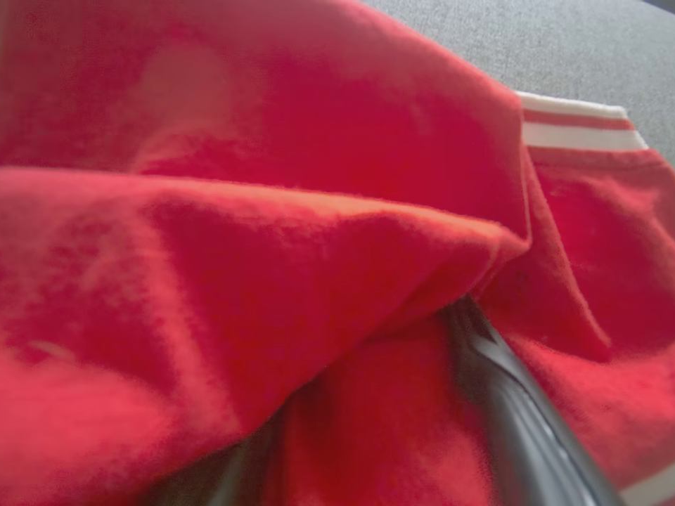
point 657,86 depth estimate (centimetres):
11.3
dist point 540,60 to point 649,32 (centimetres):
5.8
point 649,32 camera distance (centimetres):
12.1
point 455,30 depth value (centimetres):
12.2
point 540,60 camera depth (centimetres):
11.6
